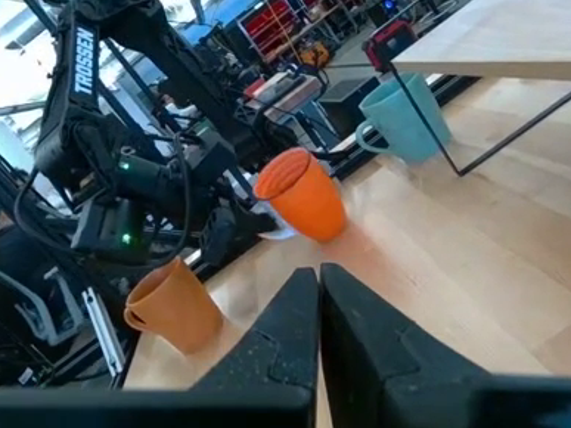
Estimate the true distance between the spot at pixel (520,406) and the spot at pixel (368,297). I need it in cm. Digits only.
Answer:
5.2
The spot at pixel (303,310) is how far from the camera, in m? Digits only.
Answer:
0.081
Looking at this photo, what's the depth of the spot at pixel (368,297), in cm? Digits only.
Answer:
8.8
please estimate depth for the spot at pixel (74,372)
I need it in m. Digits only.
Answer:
0.834
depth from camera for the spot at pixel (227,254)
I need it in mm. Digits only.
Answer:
797
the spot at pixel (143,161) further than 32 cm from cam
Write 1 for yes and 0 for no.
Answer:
1
